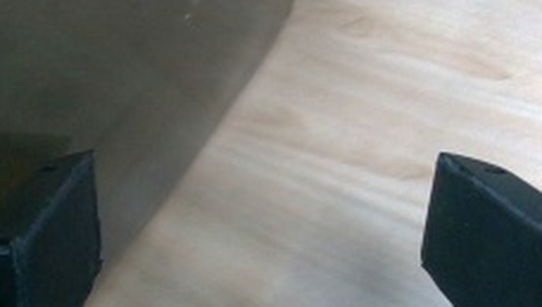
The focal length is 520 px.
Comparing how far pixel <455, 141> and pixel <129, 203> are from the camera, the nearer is pixel <129, 203>.
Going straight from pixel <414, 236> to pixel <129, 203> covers 86 mm.
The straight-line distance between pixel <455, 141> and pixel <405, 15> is 68 mm.
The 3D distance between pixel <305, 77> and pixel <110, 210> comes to 89 mm.
